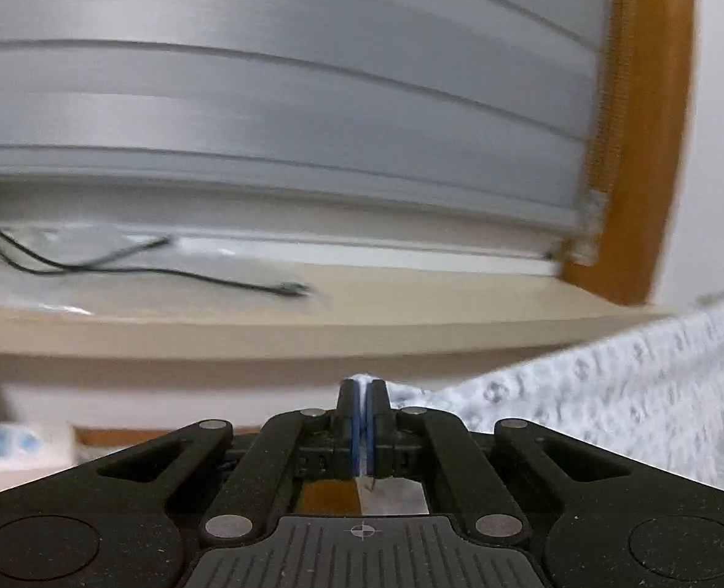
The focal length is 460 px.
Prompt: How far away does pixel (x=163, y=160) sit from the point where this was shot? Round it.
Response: 33 cm.

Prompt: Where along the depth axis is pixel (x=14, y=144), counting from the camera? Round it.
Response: 27 cm.

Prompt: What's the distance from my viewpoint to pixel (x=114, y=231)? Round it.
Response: 34 cm.

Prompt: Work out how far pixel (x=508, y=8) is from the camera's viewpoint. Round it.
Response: 39 cm.

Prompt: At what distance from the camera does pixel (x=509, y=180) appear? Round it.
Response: 46 cm.

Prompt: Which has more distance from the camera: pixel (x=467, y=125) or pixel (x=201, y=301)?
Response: Pixel (x=467, y=125).

